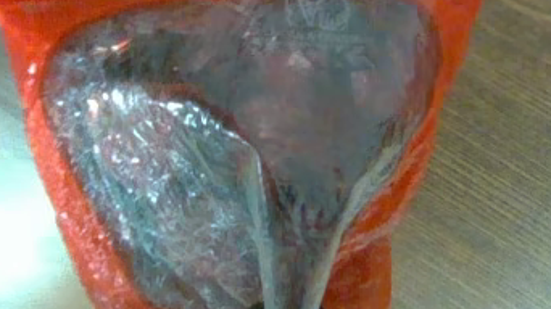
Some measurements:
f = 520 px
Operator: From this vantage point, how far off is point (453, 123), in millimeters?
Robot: It's roughly 184mm from the lens.
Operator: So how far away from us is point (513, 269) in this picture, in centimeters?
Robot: Depth: 18.5cm.
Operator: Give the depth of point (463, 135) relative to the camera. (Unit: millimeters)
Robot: Looks like 183mm.
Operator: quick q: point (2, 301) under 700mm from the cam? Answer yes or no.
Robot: Yes.
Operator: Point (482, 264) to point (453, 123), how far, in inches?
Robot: Roughly 2.1in in a straight line.
